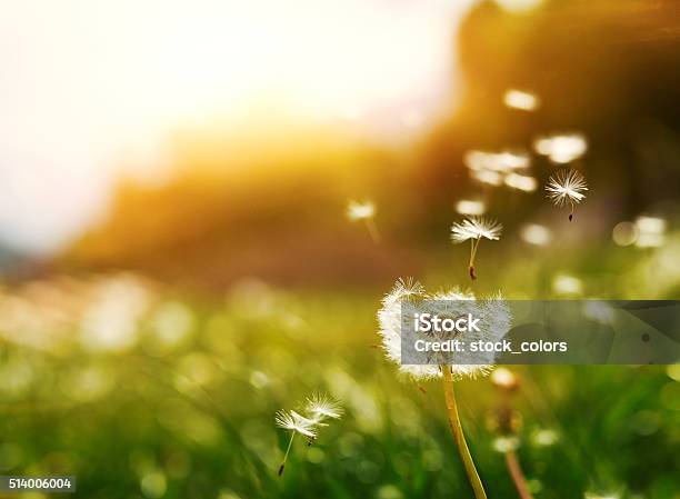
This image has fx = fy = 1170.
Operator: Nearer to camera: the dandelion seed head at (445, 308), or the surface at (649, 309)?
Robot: the dandelion seed head at (445, 308)
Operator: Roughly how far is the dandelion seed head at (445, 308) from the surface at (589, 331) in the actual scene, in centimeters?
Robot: about 13cm
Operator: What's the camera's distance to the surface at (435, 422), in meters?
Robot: about 0.44m
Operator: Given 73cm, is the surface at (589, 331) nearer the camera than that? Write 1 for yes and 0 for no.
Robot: 1
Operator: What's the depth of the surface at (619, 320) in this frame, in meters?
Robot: about 0.46m
